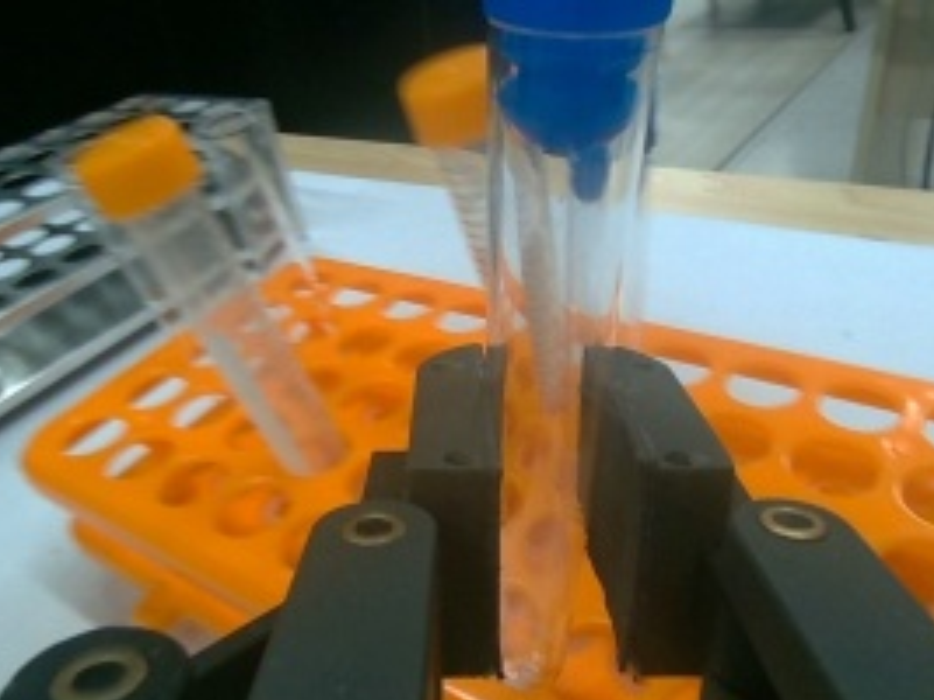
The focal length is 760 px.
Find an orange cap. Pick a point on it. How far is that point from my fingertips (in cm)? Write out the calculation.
Where the fingertips would meet: at (541, 464), depth ≈ 11.2 cm
Orange cap: at (134, 166), depth ≈ 13.6 cm
Forward = object depth - fingertip depth = 13.6 - 11.2 = 2.4 cm
Right of the fingertips ≈ -7.1 cm
Down from the fingertips ≈ -5.2 cm
Total distance = √(forward² + right² + down²) = √(2.4² + (-7.1)² + (-5.2)²) = 9.1 cm
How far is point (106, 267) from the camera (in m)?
0.330
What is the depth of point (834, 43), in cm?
288.8
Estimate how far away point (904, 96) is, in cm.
131.5
